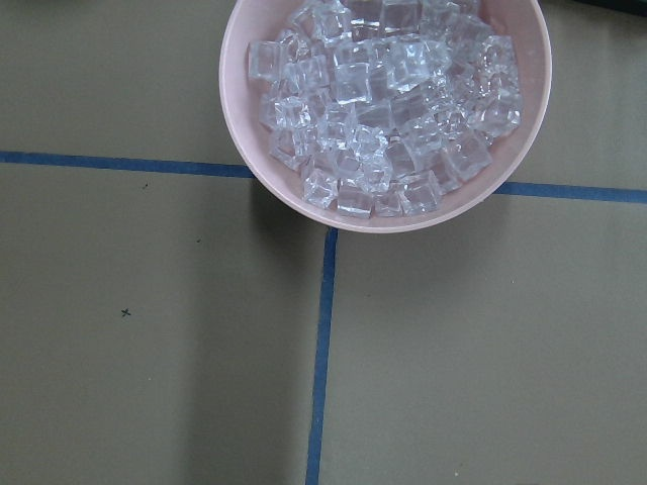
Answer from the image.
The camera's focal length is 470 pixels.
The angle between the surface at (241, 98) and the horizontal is 71 deg.
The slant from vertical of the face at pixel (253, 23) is 17 deg.
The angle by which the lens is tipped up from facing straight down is 5 deg.
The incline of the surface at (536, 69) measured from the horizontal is 64 deg.
